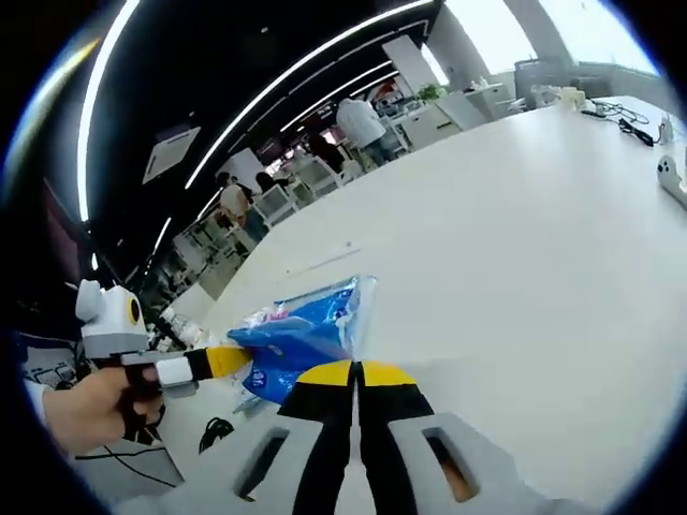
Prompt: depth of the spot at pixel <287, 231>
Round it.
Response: Roughly 0.98 m.

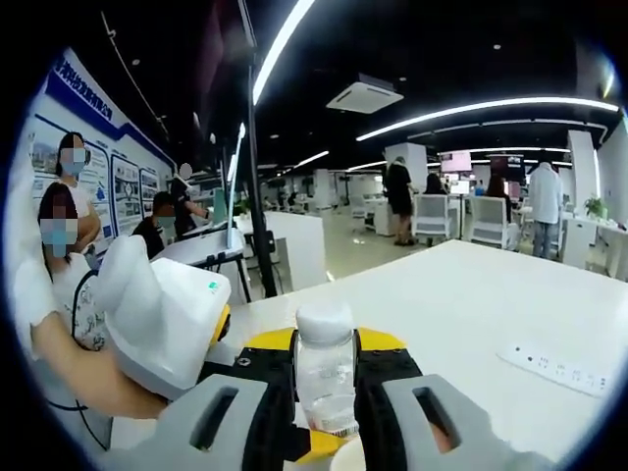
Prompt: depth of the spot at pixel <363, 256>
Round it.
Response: Roughly 3.09 m.

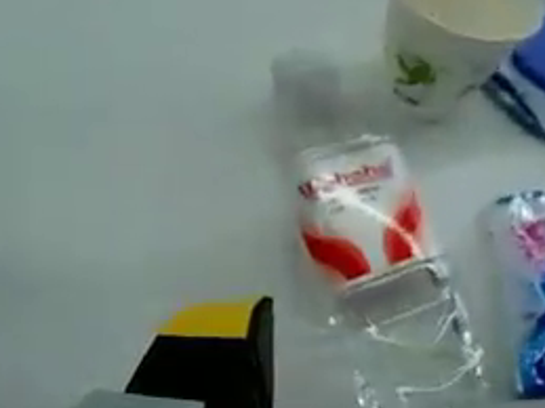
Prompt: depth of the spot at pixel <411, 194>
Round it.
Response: Roughly 0.17 m.

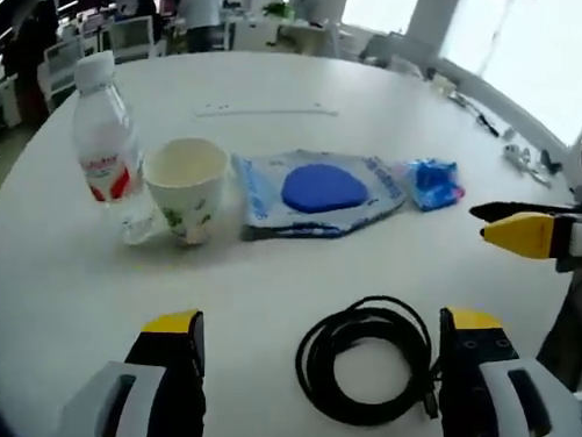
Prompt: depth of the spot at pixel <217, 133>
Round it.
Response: Roughly 0.36 m.

